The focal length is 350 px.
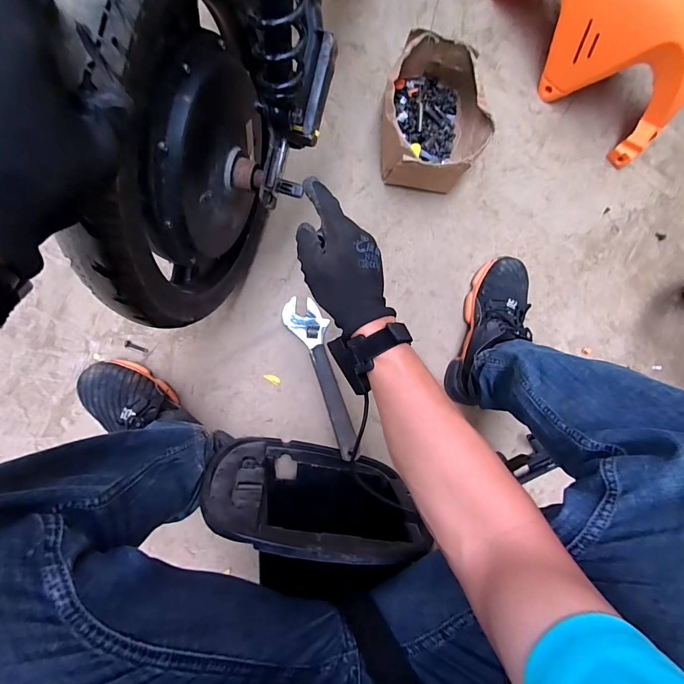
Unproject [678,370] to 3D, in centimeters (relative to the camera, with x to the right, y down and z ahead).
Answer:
(70.8, 6.0, 74.3)

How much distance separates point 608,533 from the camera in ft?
0.841

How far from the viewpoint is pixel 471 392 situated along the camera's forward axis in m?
0.592

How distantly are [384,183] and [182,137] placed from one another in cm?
40.3

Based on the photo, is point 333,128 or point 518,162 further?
point 518,162

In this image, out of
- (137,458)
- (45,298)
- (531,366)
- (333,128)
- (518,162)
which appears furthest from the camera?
(518,162)

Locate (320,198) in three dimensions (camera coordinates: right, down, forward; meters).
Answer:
(-0.022, -0.147, 0.359)

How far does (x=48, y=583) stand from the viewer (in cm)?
17.8

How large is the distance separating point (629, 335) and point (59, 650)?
932 millimetres

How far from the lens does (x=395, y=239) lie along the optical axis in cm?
63.6

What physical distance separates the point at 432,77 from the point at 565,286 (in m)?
0.465

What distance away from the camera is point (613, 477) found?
0.272 meters

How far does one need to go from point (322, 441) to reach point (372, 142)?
53.9 cm

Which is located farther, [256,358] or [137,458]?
[256,358]

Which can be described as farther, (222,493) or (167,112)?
(222,493)

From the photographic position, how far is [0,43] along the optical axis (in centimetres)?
16.0

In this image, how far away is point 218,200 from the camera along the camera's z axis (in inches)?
15.35

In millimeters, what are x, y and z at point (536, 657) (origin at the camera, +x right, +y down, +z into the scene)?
(107, 174, 194)

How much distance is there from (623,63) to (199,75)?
27.74 inches

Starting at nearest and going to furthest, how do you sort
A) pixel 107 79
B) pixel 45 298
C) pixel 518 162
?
pixel 107 79, pixel 45 298, pixel 518 162

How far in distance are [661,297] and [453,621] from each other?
31.21 inches

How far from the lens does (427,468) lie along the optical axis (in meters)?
0.301

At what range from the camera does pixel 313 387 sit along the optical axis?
61.5 cm
